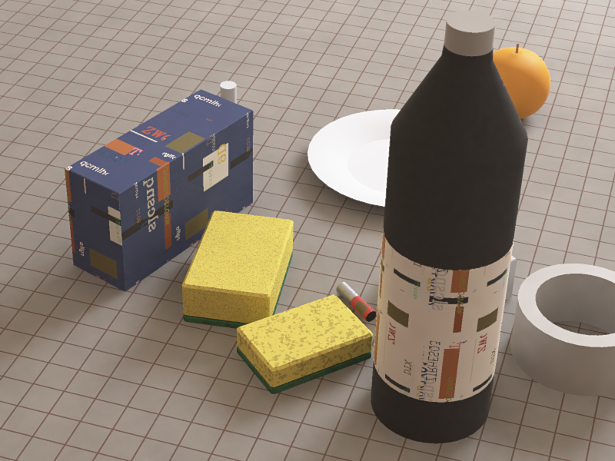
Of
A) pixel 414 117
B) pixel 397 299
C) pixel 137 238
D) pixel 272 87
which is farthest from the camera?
pixel 272 87

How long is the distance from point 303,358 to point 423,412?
0.342 feet

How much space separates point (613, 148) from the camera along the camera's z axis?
50.61 inches

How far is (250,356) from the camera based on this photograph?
997 mm

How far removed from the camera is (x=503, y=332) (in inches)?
41.39

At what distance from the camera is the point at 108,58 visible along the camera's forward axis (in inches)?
55.47

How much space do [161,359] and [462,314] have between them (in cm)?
25.7

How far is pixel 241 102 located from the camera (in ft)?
4.393

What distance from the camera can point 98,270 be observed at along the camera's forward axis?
108.9cm

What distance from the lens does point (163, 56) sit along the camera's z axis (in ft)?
4.643

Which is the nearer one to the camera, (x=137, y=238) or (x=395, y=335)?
(x=395, y=335)

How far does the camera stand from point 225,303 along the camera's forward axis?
40.64 inches

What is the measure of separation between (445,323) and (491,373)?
7.7cm

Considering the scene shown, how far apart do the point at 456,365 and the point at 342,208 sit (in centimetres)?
31.2

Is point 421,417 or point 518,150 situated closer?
point 518,150

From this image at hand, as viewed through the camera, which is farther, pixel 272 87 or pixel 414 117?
pixel 272 87

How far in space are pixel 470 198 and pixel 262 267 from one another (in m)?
0.268

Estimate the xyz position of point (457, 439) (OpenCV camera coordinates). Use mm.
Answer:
(108, 150, 949)

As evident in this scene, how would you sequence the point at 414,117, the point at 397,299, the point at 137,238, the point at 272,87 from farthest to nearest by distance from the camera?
the point at 272,87 > the point at 137,238 > the point at 397,299 > the point at 414,117

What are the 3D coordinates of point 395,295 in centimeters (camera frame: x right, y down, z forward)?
(5.9, 4.4, 89.1)

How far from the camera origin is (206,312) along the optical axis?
3.413 ft

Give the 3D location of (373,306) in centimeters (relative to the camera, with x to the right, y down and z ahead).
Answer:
(5.3, 6.1, 107.4)

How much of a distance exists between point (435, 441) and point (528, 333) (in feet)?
0.377
